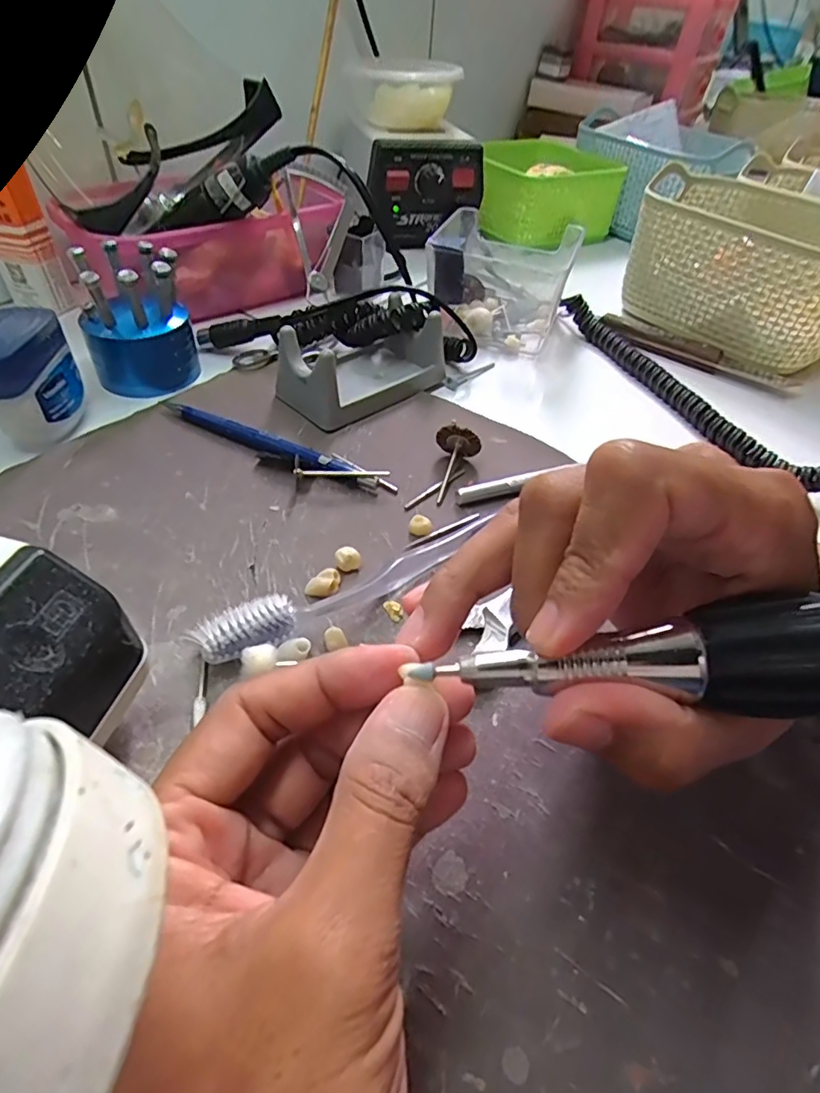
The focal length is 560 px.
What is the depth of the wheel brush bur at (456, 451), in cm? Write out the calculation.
Edge pixels: (481, 444), (436, 505)
True span parallel to the image plane ~ 3.9 cm
Span in the image = sqrt((481 - 436)**2 + (505 - 444)**2) = 76 px
Depth = focal length * true span / span in the image = 560 * 3.9 / 76 = 28.7 cm
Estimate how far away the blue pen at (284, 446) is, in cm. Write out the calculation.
Edge pixels: (168, 409), (379, 484)
True span parallel to the image plane ~ 11.8 cm
Span in the image = sqrt((379 - 168)**2 + (484 - 409)**2) = 224 px
Depth = focal length * true span / span in the image = 560 * 11.8 / 224 = 29.5 cm
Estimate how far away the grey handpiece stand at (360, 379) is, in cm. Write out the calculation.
Edge pixels: (275, 383), (445, 366)
True span parallel to the image plane ~ 10.2 cm
Span in the image = sqrt((445 - 275)**2 + (383 - 366)**2) = 171 px
Depth = focal length * true span / span in the image = 560 * 10.2 / 171 = 33.4 cm
